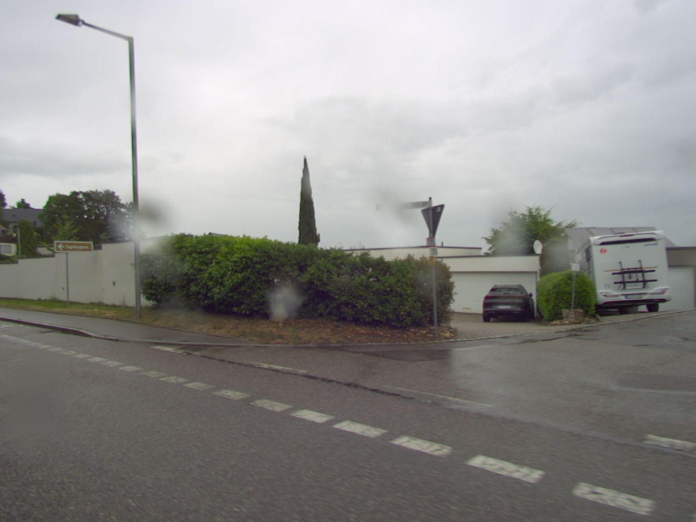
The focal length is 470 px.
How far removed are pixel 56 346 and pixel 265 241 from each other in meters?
5.19

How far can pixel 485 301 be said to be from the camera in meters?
19.2

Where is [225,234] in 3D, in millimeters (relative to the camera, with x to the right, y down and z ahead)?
(-3654, -764, 14046)

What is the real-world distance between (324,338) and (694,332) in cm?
817

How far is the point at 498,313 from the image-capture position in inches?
751

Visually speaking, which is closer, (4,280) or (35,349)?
(35,349)

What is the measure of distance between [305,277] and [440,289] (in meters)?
3.18

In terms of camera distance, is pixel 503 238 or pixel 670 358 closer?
pixel 670 358

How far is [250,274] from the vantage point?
1160cm

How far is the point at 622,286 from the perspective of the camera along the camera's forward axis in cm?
1695

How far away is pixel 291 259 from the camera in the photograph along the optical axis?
1136 cm

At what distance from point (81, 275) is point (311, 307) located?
15352 mm

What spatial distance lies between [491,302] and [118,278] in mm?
15026

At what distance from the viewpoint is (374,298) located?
1055 cm

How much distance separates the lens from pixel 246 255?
38.4ft

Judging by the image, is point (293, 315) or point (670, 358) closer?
point (670, 358)

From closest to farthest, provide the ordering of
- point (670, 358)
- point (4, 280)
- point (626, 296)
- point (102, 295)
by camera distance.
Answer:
1. point (670, 358)
2. point (626, 296)
3. point (102, 295)
4. point (4, 280)

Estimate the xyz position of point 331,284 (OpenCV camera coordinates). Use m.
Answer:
(-0.39, 0.53, 10.74)

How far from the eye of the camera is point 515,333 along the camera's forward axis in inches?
442

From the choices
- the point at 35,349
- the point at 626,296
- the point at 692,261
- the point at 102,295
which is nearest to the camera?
the point at 35,349

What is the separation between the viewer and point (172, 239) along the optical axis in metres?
15.0

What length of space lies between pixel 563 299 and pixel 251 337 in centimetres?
957

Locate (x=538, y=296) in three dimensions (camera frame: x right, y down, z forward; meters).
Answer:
(7.40, 1.34, 18.67)
